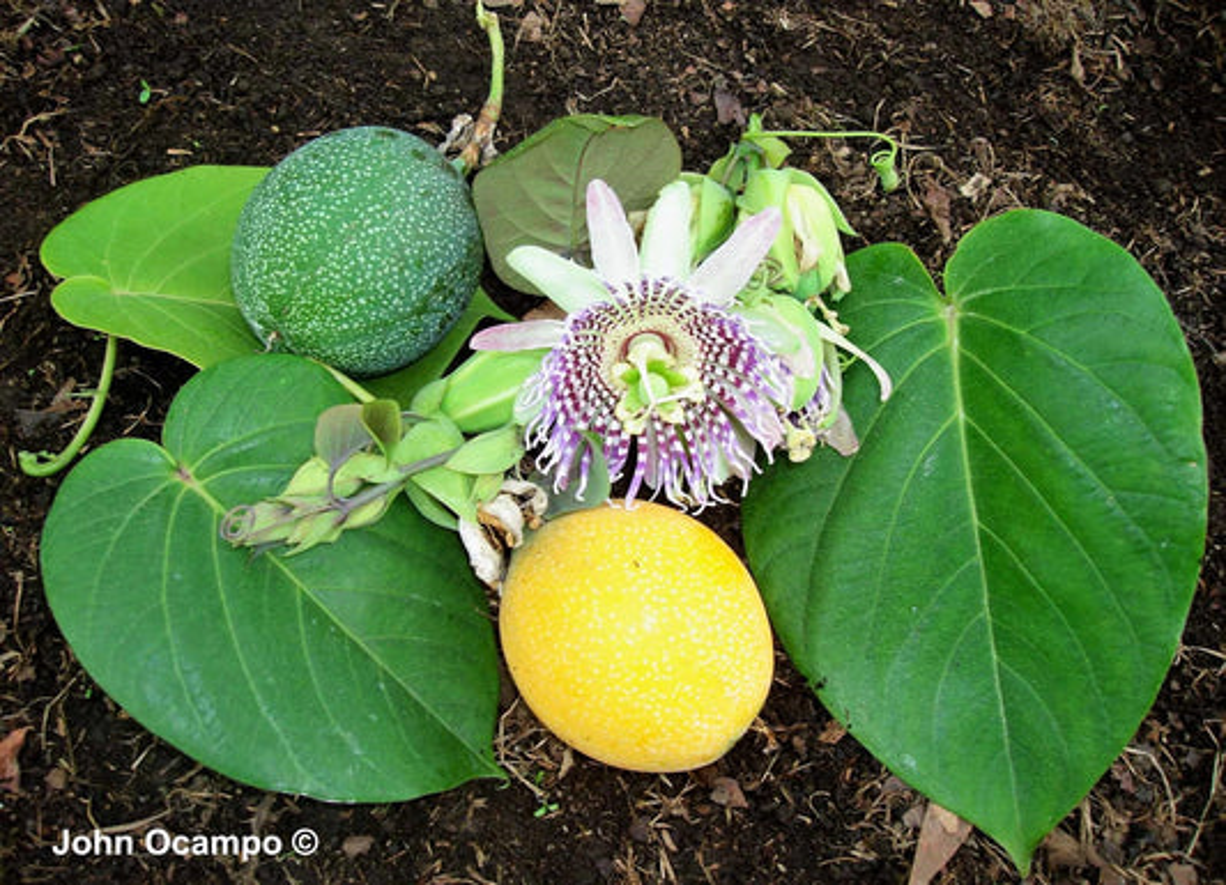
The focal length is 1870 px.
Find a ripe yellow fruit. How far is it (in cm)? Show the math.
Location: (636, 637)
Edge pixels: (530, 539), (744, 732)
Apparent size = √((744 − 530)² + (732 − 539)²) = 288 px
Actual size ≈ 7.2 cm
Distance = focal length × actual size ÷ apparent size = 1870 × 7.2 ÷ 288 = 46.8 cm
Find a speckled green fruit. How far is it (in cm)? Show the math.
Location: (357, 251)
Edge pixels: (251, 327), (461, 175)
Apparent size = √((461 − 251)² + (327 − 175)²) = 259 px
Actual size ≈ 6.6 cm
Distance = focal length × actual size ÷ apparent size = 1870 × 6.6 ÷ 259 = 47.7 cm
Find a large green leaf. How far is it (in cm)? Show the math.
Location: (997, 520)
Edge pixels: (955, 810), (1038, 212)
Apparent size = √((1038 − 955)² + (810 − 212)²) = 604 px
Actual size ≈ 16.1 cm
Distance = focal length × actual size ÷ apparent size = 1870 × 16.1 ÷ 604 = 49.8 cm
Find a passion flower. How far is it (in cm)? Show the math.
Location: (649, 355)
Edge pixels: (603, 182), (684, 506)
Apparent size = √((684 − 603)² + (506 − 182)²) = 334 px
Actual size ≈ 8.5 cm
Distance = focal length × actual size ÷ apparent size = 1870 × 8.5 ÷ 334 = 47.6 cm
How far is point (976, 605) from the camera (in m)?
0.498
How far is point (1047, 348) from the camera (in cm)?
50.0
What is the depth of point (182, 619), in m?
0.468
